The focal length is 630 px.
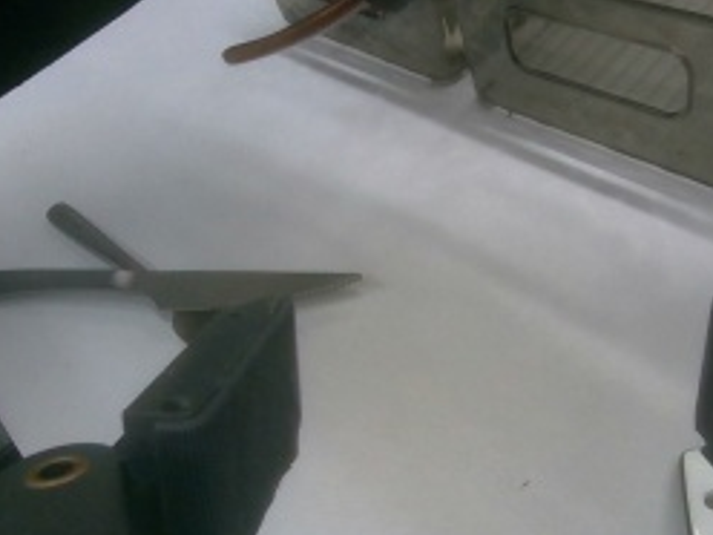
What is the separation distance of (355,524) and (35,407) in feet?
0.542

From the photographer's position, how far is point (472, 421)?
0.717 feet

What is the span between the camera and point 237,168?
0.350m

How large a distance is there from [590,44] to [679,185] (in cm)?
7.5

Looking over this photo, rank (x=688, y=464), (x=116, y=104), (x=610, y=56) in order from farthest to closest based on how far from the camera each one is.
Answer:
(x=116, y=104)
(x=610, y=56)
(x=688, y=464)

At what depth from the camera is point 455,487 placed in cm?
20.7

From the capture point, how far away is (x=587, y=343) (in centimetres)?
22.0

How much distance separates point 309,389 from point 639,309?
13.1cm

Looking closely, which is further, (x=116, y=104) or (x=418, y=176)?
(x=116, y=104)

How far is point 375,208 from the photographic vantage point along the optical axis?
11.72 inches

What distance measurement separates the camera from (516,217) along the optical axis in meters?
0.266

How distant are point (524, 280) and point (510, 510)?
9.1 cm

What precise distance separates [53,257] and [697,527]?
330 mm

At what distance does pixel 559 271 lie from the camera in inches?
9.52

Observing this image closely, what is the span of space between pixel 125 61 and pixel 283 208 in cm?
21.8

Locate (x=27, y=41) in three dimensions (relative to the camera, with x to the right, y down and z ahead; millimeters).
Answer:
(-542, -376, 1138)

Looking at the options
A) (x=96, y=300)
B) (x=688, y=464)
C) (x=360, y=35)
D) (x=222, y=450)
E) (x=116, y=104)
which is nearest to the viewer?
(x=222, y=450)

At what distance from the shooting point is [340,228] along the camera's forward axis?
298 millimetres

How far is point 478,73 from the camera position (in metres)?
0.299

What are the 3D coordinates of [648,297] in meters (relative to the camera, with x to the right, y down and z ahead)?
(0.109, 0.011, 0.222)

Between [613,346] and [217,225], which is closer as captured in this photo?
[613,346]

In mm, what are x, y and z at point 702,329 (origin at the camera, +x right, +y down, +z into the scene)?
(123, 22, 207)

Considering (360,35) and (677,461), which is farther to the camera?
(360,35)
